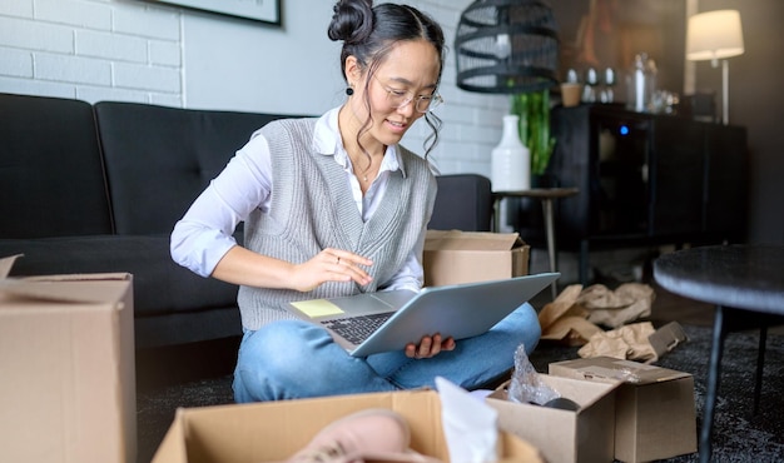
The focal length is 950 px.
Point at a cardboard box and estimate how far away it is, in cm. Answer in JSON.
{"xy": [472, 257], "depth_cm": 214.5}
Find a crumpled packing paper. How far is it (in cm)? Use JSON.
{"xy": [623, 343], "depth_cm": 243.4}
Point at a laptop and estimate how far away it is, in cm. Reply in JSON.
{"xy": [418, 313], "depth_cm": 154.0}
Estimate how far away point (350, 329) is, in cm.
161.9
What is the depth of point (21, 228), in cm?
222.5
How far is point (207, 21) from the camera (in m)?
2.862
